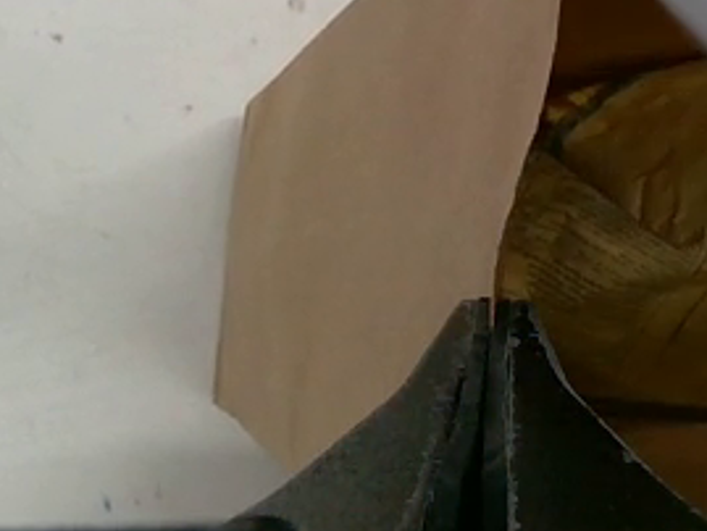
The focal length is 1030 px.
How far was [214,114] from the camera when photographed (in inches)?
17.20

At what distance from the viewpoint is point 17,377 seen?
1.339 feet

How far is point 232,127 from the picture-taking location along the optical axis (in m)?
0.437

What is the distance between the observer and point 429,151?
0.169 metres

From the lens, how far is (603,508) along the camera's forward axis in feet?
0.255

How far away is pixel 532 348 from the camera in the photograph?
0.401 ft

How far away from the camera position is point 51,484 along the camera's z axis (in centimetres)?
40.6

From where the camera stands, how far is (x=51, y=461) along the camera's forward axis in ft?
1.335

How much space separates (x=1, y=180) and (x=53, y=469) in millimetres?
109

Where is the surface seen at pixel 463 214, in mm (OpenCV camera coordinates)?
(16, -7, 149)

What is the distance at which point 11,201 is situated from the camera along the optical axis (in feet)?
1.364

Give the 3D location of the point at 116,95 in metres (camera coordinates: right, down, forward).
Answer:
(-0.093, -0.069, 0.429)

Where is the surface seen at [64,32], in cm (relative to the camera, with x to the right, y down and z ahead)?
(-11.3, -9.4, 42.8)

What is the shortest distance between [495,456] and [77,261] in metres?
0.346

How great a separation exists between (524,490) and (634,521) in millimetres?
10
